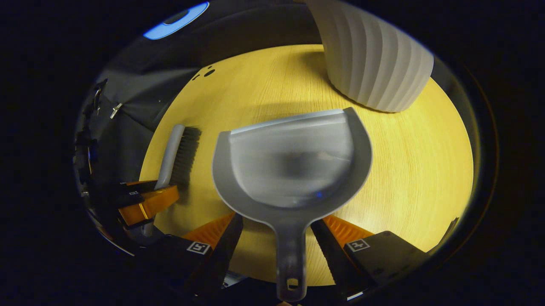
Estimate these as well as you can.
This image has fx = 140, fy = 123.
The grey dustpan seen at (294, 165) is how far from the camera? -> Roughly 18.5 cm from the viewpoint.
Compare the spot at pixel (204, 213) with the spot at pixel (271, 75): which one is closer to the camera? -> That would be the spot at pixel (204, 213).
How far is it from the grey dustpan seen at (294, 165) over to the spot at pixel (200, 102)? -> Close to 37.0 cm.
